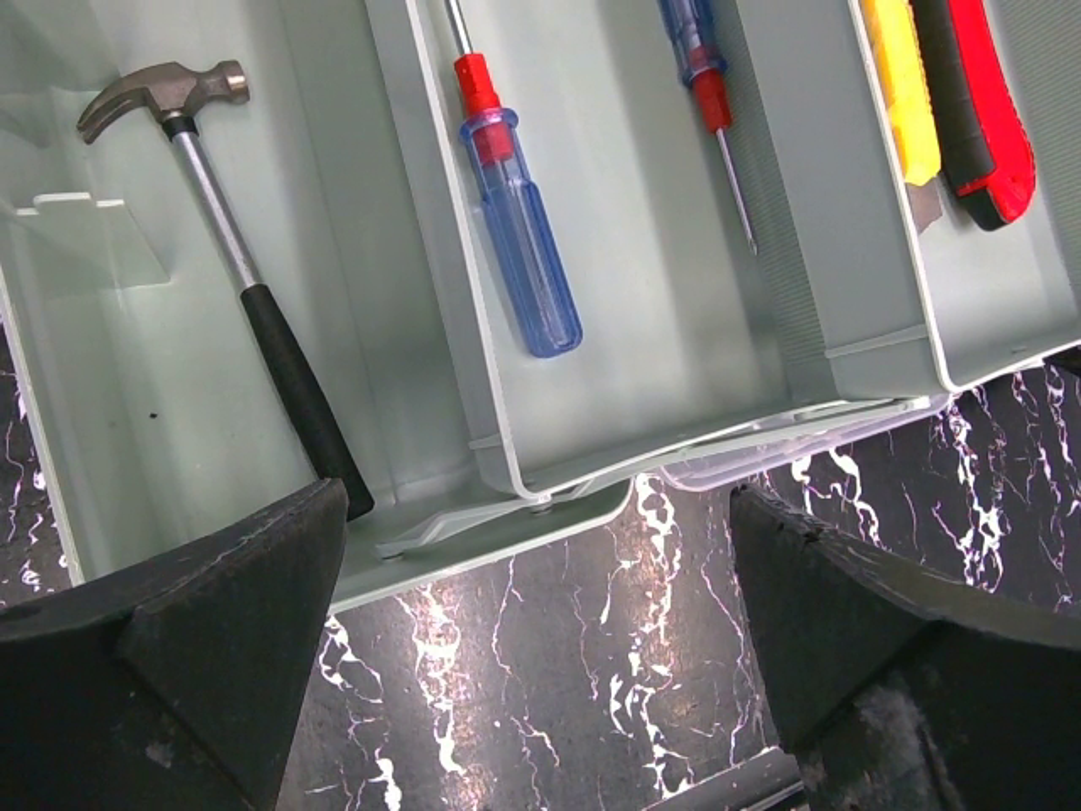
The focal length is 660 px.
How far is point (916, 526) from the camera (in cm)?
51.7
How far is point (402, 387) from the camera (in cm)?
37.0
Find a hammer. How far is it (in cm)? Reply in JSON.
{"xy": [174, 92], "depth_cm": 32.1}
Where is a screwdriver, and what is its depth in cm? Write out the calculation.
Location: (512, 203)
Edge pixels: (478, 185), (528, 170)
Size in pixels = sqrt((528 - 478)^2 + (185 - 170)^2) = 52 px
Physical size: about 2.0 cm
Depth = focal length * physical size / size in pixels = 660 * 2.0 / 52 = 25.4 cm
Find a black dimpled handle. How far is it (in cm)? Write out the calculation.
Location: (306, 404)
Edge pixels: (250, 287), (359, 516)
Size in pixels = sqrt((359 - 250)^2 + (516 - 287)^2) = 254 px
Physical size: about 12.8 cm
Depth = focal length * physical size / size in pixels = 660 * 12.8 / 254 = 33.3 cm
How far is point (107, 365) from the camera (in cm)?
30.1
